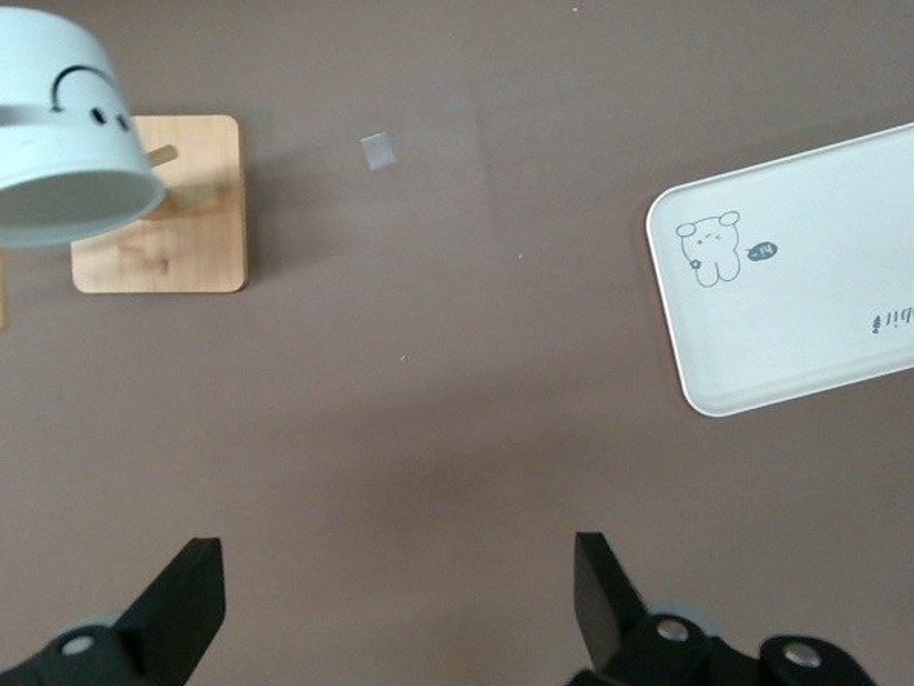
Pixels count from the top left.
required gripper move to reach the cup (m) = left 0.175, then up 0.140, then forward 0.119
